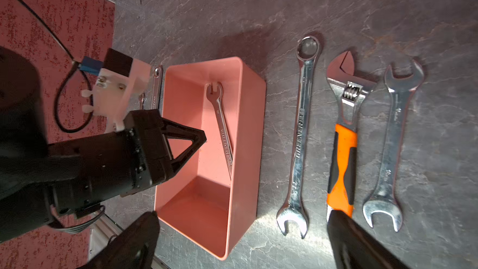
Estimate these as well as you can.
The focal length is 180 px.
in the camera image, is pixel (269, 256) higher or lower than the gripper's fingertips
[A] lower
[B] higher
A
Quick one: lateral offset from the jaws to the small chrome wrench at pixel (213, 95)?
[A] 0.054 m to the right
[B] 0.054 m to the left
B
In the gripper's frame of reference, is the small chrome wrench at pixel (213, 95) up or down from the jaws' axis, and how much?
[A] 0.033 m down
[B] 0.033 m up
A
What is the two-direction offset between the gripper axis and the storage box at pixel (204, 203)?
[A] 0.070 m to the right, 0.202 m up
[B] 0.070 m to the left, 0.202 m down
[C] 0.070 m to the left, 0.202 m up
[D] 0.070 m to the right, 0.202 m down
B
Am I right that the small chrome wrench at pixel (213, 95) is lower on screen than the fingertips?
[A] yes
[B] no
B
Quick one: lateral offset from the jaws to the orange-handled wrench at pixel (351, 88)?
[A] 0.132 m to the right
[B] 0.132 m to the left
A
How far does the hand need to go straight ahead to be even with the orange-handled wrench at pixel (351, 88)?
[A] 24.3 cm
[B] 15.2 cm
B
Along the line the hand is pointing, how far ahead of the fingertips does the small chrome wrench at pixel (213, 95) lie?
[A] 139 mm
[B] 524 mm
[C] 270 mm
C
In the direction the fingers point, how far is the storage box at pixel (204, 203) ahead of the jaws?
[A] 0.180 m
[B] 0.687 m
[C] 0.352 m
A
